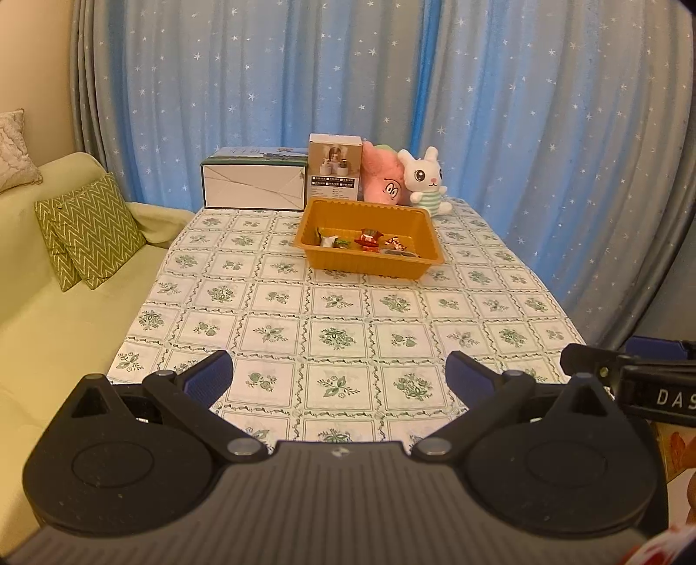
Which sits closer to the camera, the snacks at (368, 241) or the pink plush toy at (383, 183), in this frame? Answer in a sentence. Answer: Of the two, the snacks at (368, 241) and the pink plush toy at (383, 183), the one nearest the camera is the snacks.
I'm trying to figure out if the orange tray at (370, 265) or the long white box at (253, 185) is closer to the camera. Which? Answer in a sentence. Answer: Comparing the orange tray at (370, 265) and the long white box at (253, 185), the smaller distance from the camera belongs to the orange tray.
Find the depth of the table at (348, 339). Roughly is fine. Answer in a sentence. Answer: The distance from the camera to the table at (348, 339) is 49 cm.
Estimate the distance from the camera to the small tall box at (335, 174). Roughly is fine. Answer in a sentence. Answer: From the look of it, the small tall box at (335, 174) is 81 cm from the camera.
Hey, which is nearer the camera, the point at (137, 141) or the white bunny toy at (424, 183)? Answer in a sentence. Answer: The nearer to the camera, of the point at (137, 141) and the white bunny toy at (424, 183), is the white bunny toy at (424, 183).
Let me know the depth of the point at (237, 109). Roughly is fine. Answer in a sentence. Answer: The photo places the point at (237, 109) at a depth of 102 cm.
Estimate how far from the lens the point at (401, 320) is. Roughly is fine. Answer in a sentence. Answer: Relative to the camera, the point at (401, 320) sits at a depth of 53 cm.
